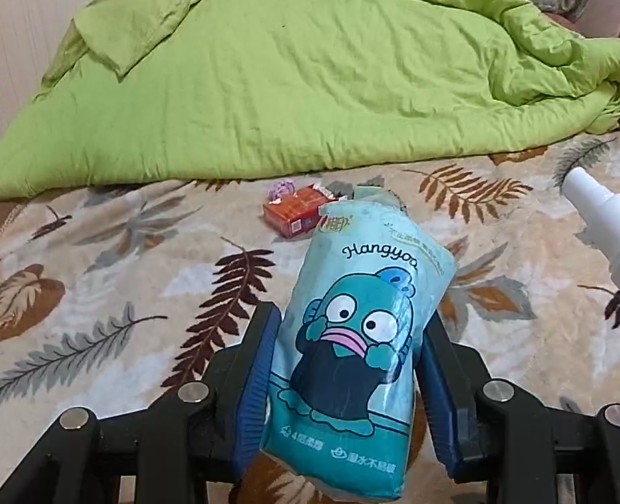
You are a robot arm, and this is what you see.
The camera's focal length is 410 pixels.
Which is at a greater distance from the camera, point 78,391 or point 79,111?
Point 79,111.
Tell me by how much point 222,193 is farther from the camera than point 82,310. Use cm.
16.7 cm.
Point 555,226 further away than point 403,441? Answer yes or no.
Yes.
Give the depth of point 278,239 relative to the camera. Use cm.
46.2 cm.
